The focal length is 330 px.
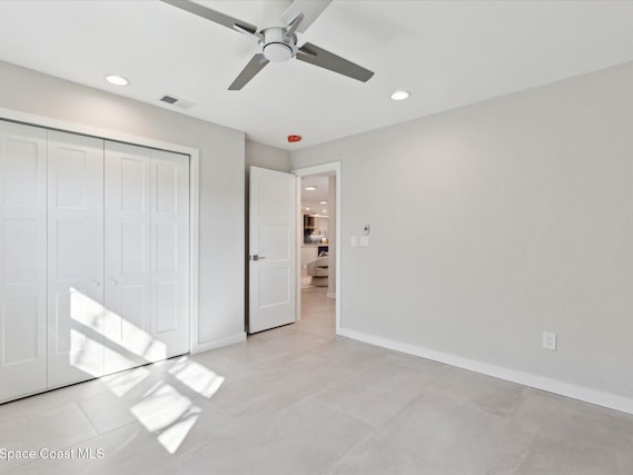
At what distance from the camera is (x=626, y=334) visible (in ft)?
7.81

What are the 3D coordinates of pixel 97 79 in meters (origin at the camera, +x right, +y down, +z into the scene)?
(-1.76, -1.26, 2.57)

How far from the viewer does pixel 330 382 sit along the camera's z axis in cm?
280

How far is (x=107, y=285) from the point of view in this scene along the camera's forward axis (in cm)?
284

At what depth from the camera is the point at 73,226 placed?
2646 mm

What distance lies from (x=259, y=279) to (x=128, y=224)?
1.70m

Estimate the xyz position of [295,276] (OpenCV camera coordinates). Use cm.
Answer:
(-30, 55, 463)

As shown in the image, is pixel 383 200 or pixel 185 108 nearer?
pixel 185 108

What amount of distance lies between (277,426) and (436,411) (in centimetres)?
114

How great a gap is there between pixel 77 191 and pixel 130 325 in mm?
1269

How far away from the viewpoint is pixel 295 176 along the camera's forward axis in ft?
15.2

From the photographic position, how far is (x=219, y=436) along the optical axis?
2.01 metres

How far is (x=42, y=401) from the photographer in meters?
2.41

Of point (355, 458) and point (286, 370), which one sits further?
point (286, 370)

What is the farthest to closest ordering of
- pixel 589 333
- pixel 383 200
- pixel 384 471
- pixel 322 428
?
pixel 383 200 > pixel 589 333 > pixel 322 428 > pixel 384 471

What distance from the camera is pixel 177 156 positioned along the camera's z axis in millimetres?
3314

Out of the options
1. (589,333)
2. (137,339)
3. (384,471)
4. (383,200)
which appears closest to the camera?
(384,471)

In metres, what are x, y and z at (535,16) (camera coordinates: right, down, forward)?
(1.24, -1.26, 1.88)

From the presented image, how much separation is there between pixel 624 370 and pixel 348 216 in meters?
2.75

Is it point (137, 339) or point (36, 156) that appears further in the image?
point (137, 339)

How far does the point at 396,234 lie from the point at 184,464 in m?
2.78

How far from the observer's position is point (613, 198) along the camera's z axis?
8.00 feet

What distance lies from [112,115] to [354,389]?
3.14m
